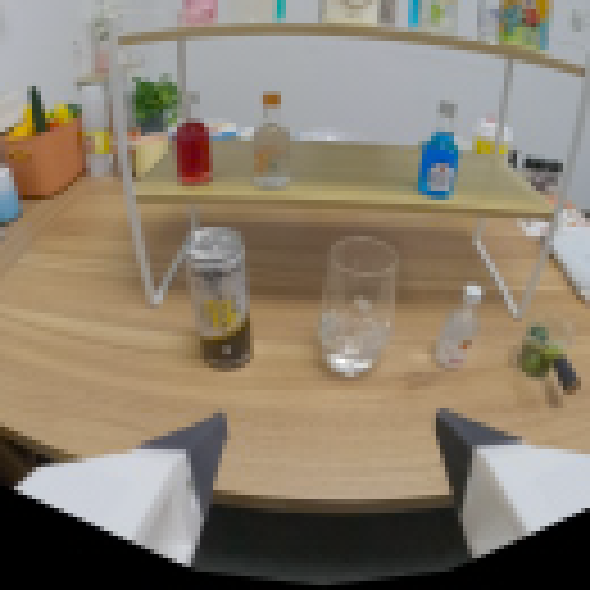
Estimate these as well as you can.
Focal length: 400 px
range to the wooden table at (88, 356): 41.7 centimetres
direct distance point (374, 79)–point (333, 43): 30.2 centimetres
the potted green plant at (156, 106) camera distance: 136.2 centimetres
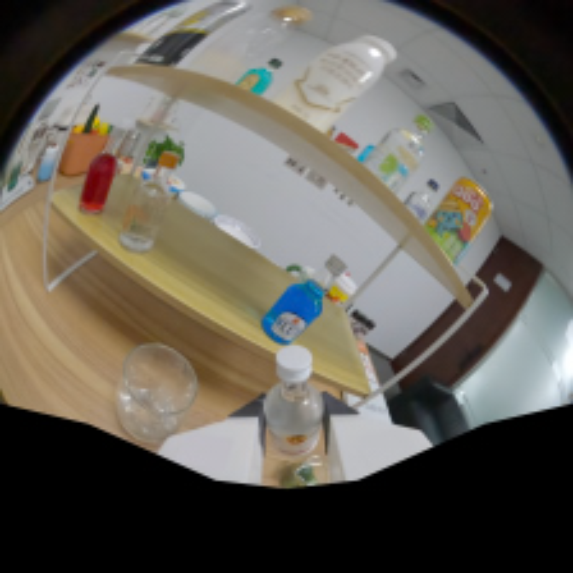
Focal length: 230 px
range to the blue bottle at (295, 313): 20.2 centimetres
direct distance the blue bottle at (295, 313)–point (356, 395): 14.1 centimetres
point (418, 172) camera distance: 167.0 centimetres
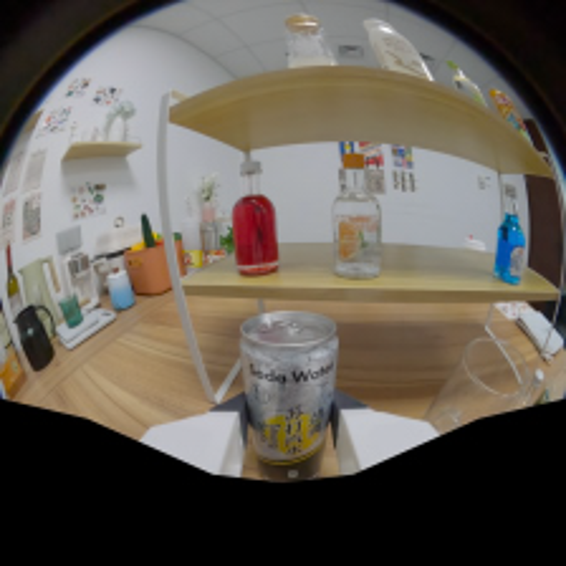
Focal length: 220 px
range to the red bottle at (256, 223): 17.2 centimetres
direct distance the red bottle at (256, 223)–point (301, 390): 13.0 centimetres
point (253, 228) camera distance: 17.3 centimetres
